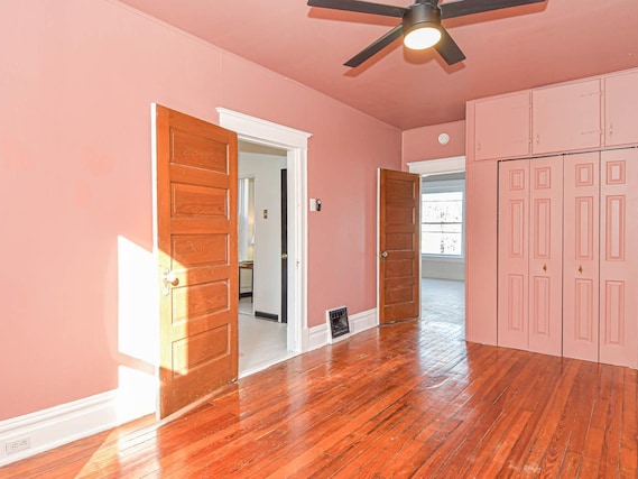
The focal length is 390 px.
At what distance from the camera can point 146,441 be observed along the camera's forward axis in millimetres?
2473

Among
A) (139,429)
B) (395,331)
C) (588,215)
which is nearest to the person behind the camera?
(139,429)

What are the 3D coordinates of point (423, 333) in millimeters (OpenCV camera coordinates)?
(1319, 1190, 4927)

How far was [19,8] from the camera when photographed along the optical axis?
2.28 meters

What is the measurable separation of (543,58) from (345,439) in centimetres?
352

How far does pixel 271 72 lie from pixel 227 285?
6.80 feet

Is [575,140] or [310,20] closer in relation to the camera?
[310,20]

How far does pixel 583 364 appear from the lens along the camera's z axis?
3769 mm

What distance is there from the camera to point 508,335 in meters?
4.34

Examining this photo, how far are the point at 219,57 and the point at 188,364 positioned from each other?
248 cm

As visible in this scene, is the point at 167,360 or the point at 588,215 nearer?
the point at 167,360

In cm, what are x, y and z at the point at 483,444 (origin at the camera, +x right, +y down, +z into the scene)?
(100, 125, 236)

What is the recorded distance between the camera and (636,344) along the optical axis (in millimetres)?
3607

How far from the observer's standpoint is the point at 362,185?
5.09m

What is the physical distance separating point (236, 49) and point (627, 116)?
366 centimetres

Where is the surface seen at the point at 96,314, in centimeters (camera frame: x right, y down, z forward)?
(-144, 49, 260)

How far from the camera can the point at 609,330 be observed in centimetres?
374

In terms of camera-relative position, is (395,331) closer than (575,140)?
No

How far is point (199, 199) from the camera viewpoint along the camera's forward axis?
2.99 metres

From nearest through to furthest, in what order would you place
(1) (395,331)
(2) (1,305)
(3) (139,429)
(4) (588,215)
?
(2) (1,305) → (3) (139,429) → (4) (588,215) → (1) (395,331)

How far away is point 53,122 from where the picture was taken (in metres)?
2.40

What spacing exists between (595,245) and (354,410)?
292cm

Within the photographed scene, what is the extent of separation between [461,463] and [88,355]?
2.36 m
